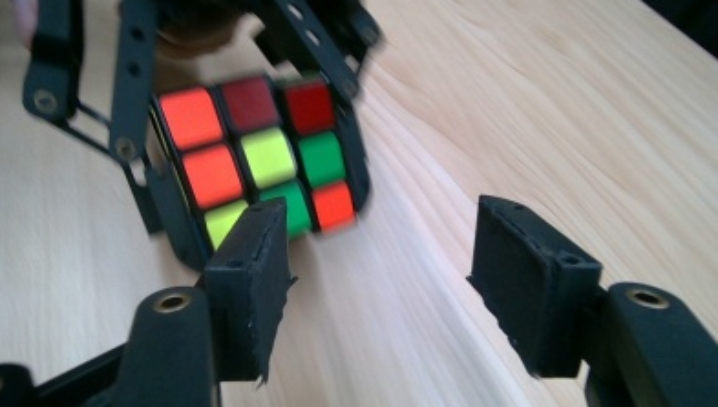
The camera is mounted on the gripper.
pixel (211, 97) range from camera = 12.2 centimeters
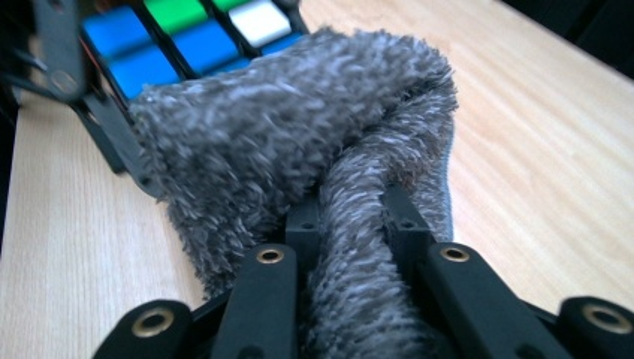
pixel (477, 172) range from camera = 25.9 centimeters
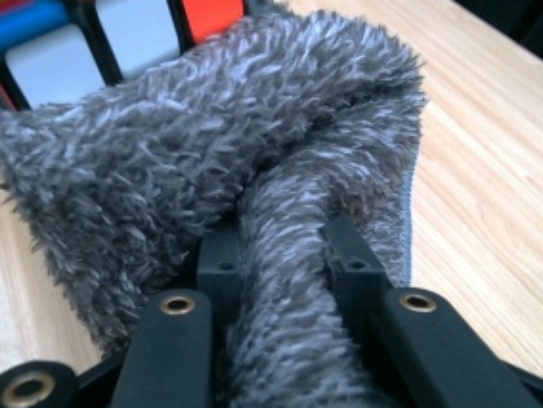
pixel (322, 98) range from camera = 9.6 centimeters
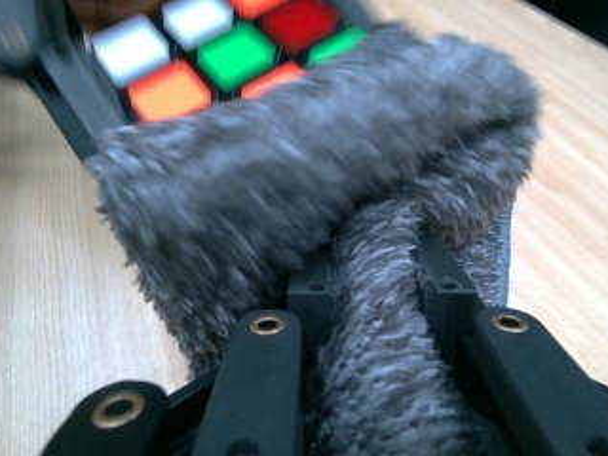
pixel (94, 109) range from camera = 14.9 centimeters
